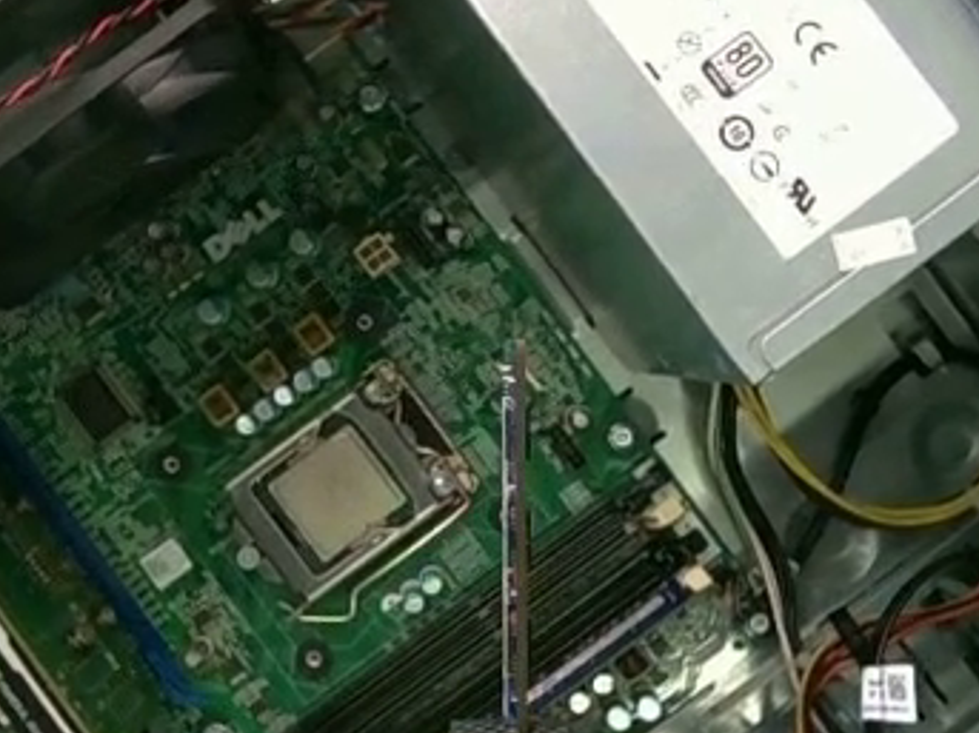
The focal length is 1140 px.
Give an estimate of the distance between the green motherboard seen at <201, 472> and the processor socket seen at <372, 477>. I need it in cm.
About 5 centimeters.
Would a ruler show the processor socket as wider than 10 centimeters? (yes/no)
no
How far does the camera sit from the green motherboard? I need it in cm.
35 centimeters.
